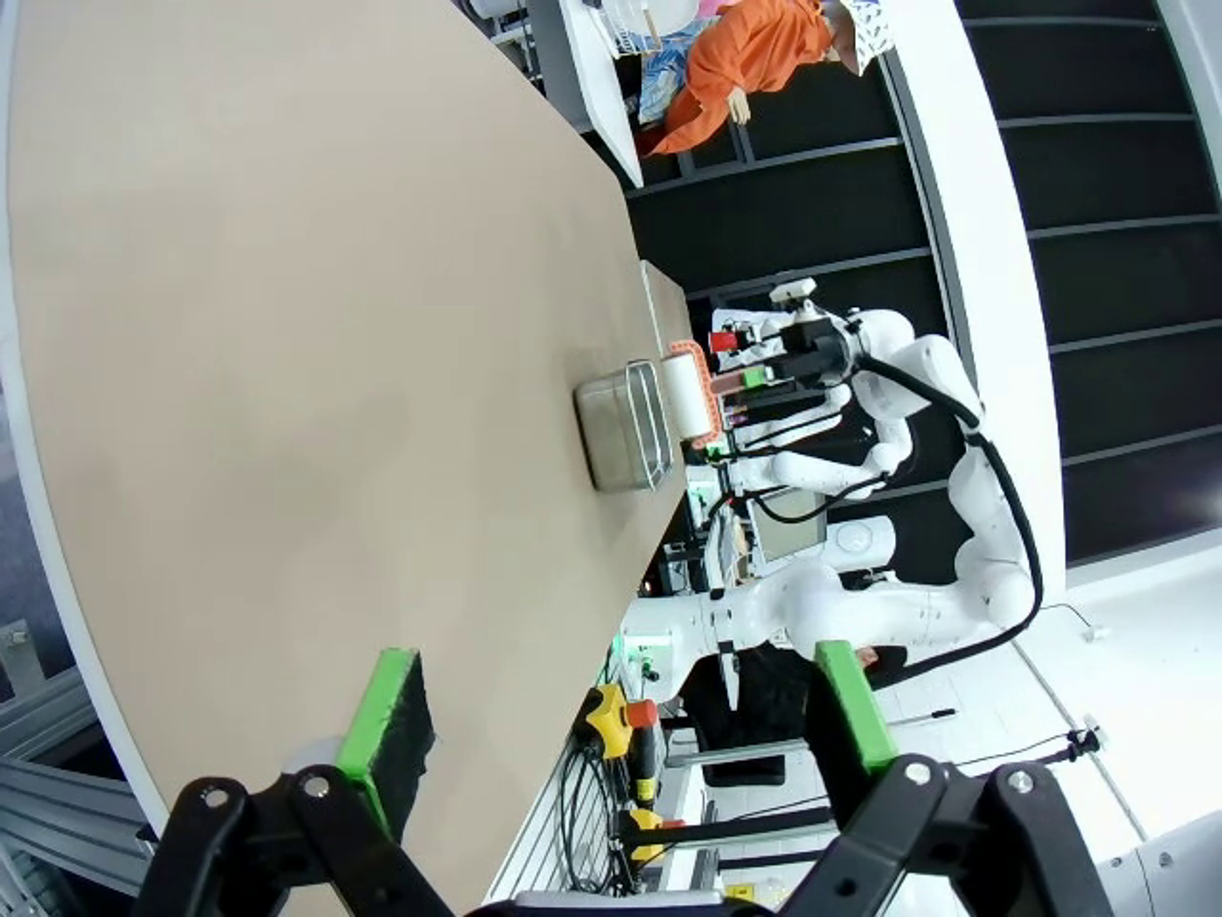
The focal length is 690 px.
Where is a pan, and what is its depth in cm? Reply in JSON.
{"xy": [627, 426], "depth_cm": 62.7}
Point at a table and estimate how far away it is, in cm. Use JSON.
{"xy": [289, 381], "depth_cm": 25.9}
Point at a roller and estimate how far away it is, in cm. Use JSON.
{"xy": [684, 398], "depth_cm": 83.5}
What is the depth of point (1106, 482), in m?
3.934
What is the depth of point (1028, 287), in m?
3.995
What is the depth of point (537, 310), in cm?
59.3
